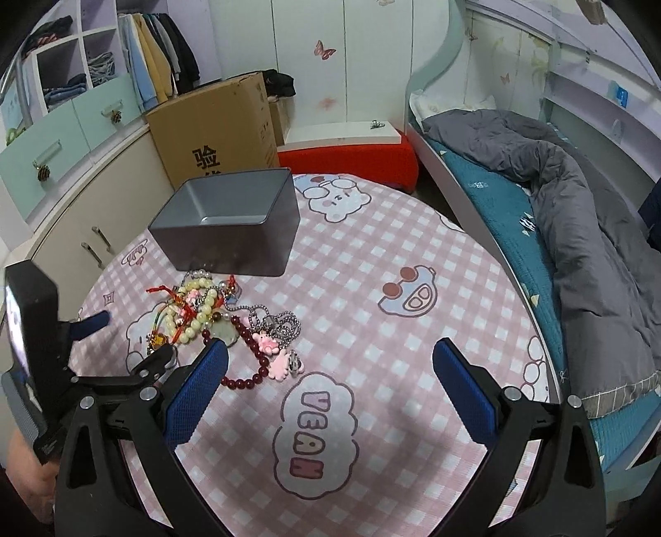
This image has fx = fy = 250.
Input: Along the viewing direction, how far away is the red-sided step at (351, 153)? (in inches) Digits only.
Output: 48.9
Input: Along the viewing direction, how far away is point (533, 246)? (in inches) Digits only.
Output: 24.2
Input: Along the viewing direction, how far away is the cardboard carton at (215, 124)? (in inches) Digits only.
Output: 29.8
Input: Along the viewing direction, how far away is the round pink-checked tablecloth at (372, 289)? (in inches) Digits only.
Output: 9.1
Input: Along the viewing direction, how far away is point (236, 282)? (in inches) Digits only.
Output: 9.8
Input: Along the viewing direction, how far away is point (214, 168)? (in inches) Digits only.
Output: 35.7
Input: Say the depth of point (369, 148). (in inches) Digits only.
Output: 48.3
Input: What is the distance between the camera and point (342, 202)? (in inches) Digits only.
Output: 12.3
